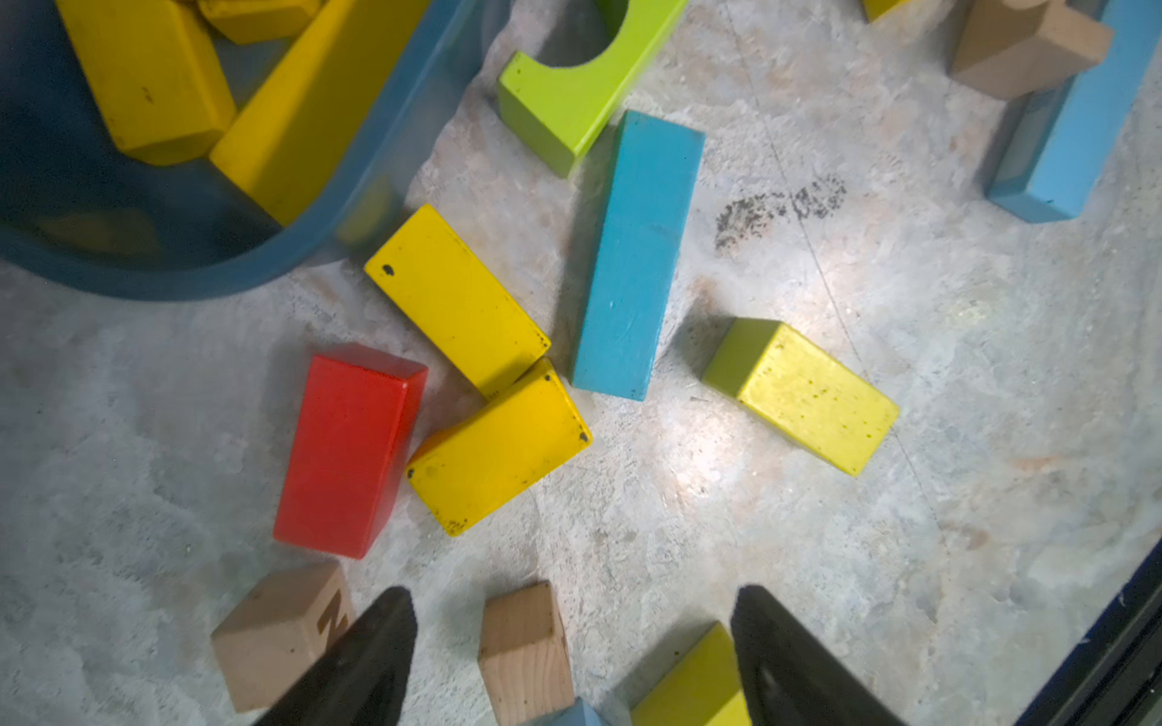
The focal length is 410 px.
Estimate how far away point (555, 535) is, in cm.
17.1
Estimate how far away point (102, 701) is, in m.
0.161
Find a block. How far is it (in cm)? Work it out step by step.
Location: (659, 149)
Edges: (598, 248), (675, 263)
Apparent span = sqrt((675 - 598)^2 + (263 - 248)^2) = 78 px
Physical span ≈ 2.8 cm
Distance = focal length * physical span / apparent span = 410 * 2.8 / 78 = 14.7 cm
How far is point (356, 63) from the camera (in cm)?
12.2
